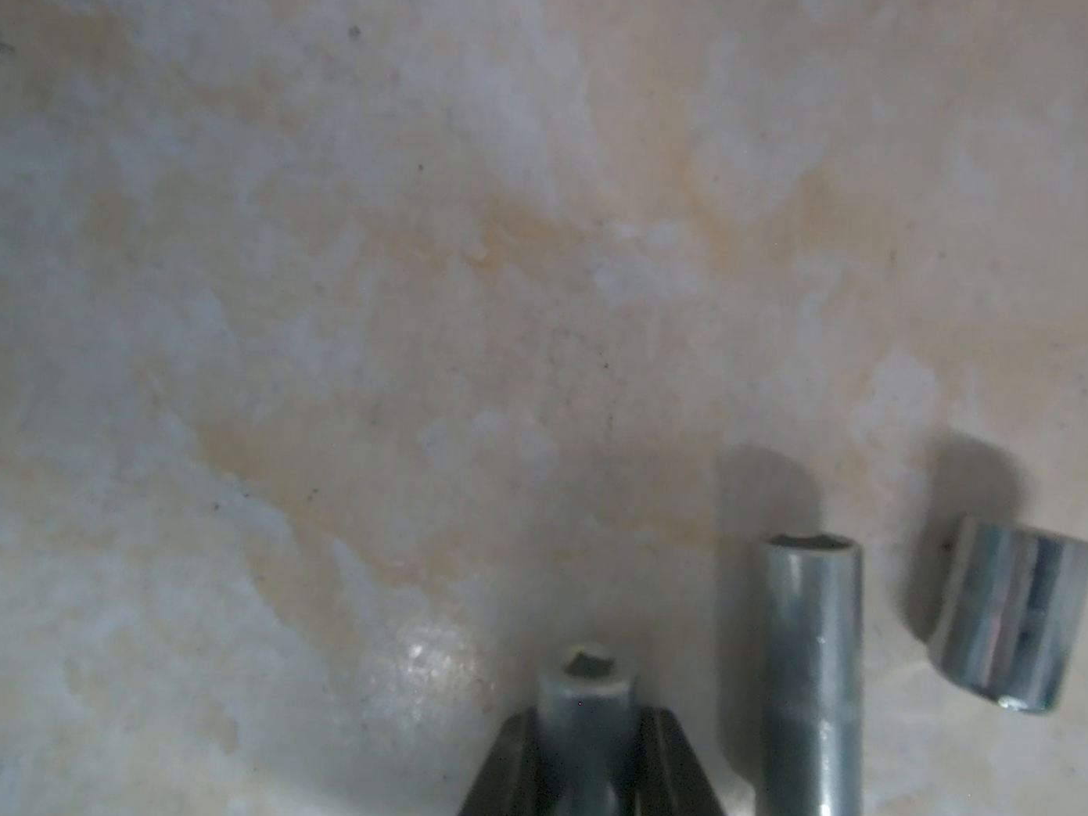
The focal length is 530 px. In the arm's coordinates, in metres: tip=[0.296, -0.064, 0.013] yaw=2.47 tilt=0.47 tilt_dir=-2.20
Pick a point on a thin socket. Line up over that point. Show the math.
Thin socket: at (812, 569)
Going straight down, the gripper lands at: (601, 736)
Gap right in the image ≈ 0.033 m
Gap up in the image ≈ 0.033 m
Image right, in the arm's axes = (cos(yaw), sin(yaw)) = (cos(2.47), sin(2.47)) = (-0.783, 0.622)
Image up, in the arm's axes = (-sin(yaw), cos(yaw)) = (-0.622, -0.783)
Move = gap right × image right + gap up × image up = 0.033 × (-0.783, 0.622) + 0.033 × (-0.622, -0.783) = (-0.046, -0.005) m
Target = tip + move = (0.296, -0.064) + (-0.046, -0.005) = (0.250, -0.069) m
Length of the move = √((-0.046)² + (-0.005)²) = 0.046 m
Lined up to begin with (within 0.02 m)? 0.046 ≥ 0.02, so no
